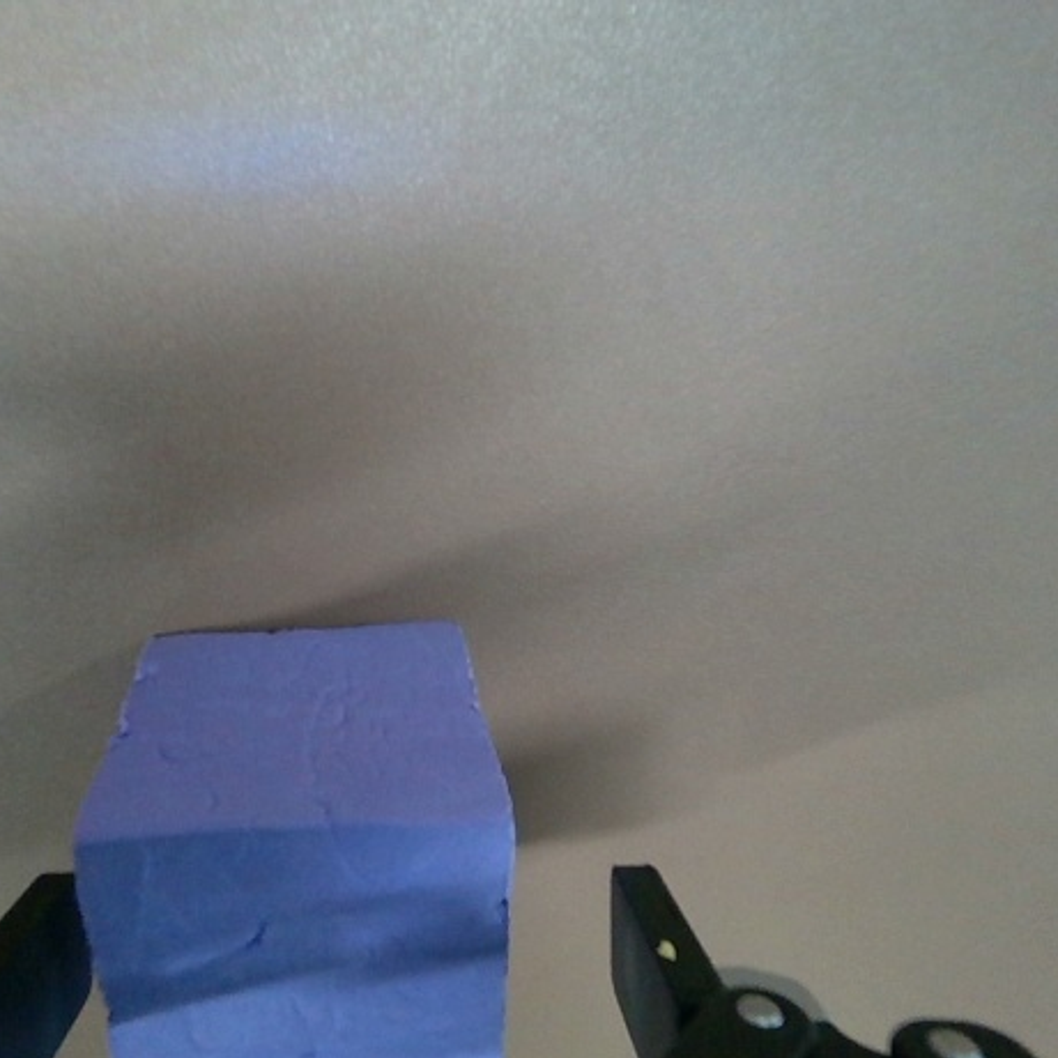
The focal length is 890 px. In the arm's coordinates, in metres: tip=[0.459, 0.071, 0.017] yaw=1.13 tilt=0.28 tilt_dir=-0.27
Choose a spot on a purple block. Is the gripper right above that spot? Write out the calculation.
Purple block: pixel (295, 822)
Spot straight below the gripper: (351, 879)
Gap right in the image ≈ -0.005 m
Gap up in the image ≈ 0.044 m
Image right, in the arm's axes = (cos(yaw), sin(yaw)) = (cos(1.13), sin(1.13)) = (0.427, 0.904)
Image up, in the arm's axes = (-sin(yaw), cos(yaw)) = (-0.904, 0.427)
Move = gap right × image right + gap up × image up = -0.005 × (0.427, 0.904) + 0.044 × (-0.904, 0.427) = (-0.042, 0.014) m
Goal = tip + move = (0.459, 0.071) + (-0.042, 0.014) = (0.417, 0.085) m
Length of the move = √((-0.042)² + 0.014²) = 0.044 m
Lined up (within 0.02 m)? 0.044 ≥ 0.02, so no
